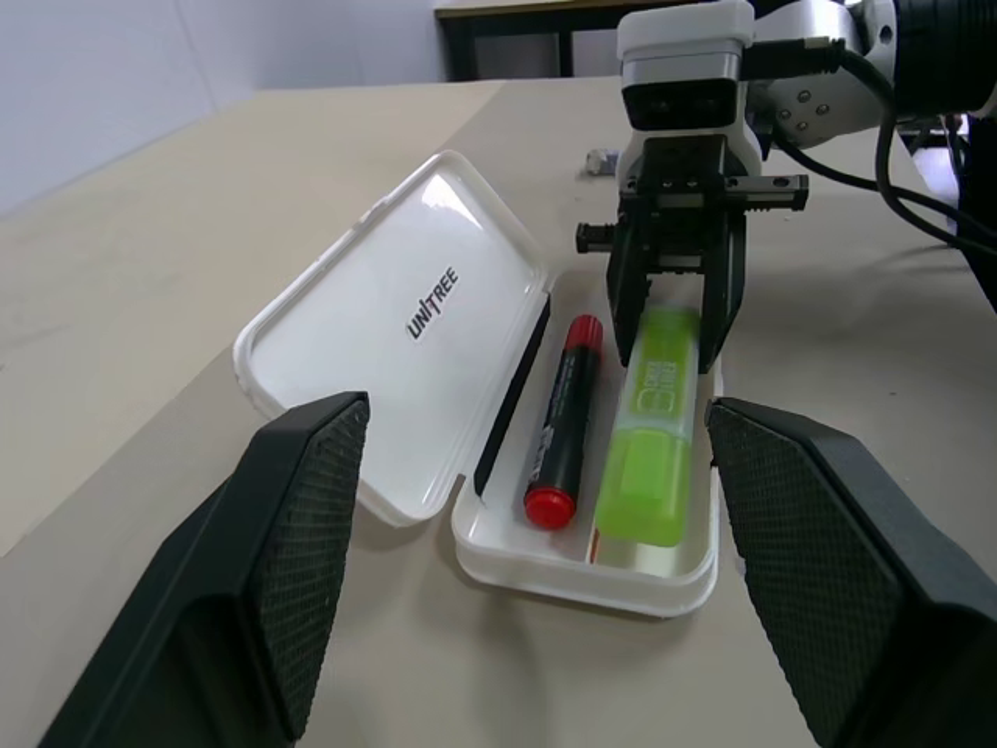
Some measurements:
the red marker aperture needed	0.016 metres
